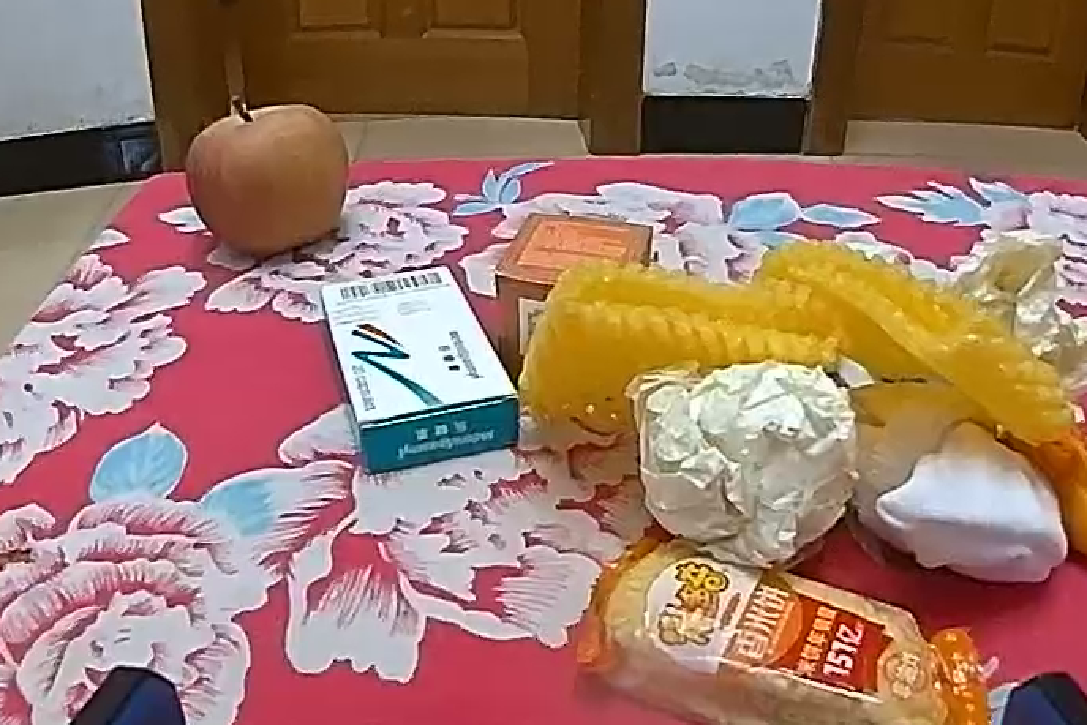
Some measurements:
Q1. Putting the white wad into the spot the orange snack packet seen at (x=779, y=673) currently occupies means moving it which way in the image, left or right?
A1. left

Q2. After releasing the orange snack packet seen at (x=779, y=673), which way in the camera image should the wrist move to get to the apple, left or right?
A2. left

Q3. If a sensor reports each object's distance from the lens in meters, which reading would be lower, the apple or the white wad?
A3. the white wad

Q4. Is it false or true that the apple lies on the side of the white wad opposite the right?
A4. true

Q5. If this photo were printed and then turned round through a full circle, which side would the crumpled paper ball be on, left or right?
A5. right

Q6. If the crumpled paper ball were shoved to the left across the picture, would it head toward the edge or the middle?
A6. the middle

